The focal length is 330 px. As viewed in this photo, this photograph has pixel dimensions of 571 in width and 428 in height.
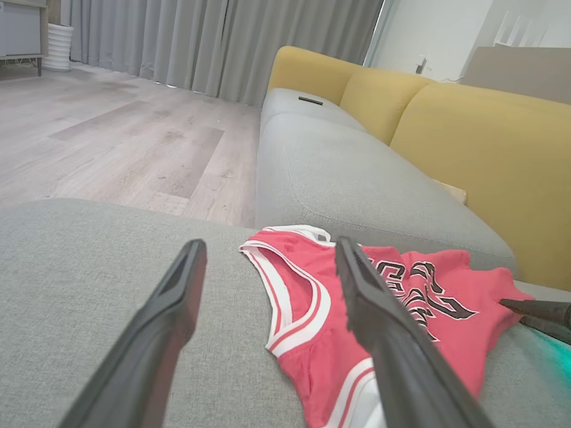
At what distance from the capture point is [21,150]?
1.238 m

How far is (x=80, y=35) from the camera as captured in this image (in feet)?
10.504

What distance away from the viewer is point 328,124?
1.427m

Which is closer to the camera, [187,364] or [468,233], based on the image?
[187,364]

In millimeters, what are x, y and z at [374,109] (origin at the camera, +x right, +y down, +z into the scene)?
(522, -614, 1959)

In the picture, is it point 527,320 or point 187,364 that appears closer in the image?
point 187,364

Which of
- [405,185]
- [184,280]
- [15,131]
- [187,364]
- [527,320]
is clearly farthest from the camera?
[15,131]

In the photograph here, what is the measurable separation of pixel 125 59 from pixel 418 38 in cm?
282.6

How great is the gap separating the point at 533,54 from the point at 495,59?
0.221m

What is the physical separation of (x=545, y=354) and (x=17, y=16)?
2968 mm

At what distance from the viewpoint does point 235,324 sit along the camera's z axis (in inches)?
10.67

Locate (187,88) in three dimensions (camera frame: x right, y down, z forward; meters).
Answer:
(-1.064, -1.362, 3.494)

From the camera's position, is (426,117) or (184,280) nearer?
(184,280)

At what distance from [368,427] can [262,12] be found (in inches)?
147.76

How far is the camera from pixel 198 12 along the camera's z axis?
3.196 m

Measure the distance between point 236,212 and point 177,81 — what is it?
2.786 metres

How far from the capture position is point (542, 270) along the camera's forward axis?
739mm

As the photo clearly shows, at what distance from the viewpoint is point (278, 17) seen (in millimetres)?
3289

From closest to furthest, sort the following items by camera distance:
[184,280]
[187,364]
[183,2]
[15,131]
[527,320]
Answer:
[184,280], [187,364], [527,320], [15,131], [183,2]

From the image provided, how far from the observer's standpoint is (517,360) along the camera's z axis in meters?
0.321

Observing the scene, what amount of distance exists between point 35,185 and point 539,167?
1.486 m

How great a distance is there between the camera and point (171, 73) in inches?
134.61

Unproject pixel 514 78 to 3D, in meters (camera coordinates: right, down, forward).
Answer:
(0.956, -0.567, 1.387)
